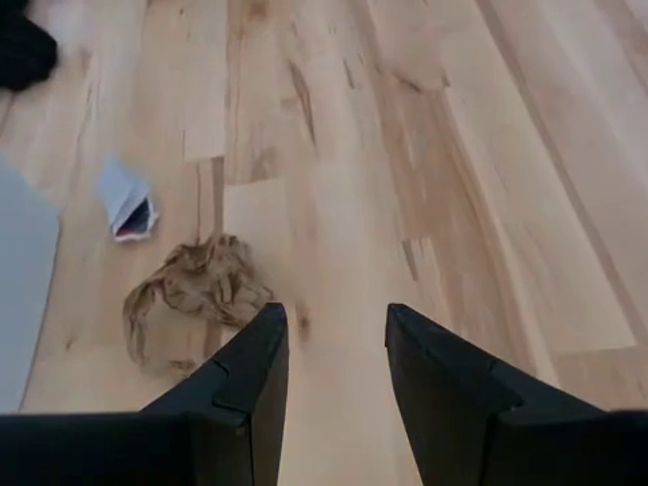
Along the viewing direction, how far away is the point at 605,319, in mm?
237mm, roughly.
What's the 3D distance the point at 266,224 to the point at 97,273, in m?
I'd say 0.123m.
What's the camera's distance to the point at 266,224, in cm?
The depth is 29.6cm.
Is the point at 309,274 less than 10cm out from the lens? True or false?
False.
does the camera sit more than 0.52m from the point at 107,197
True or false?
False.
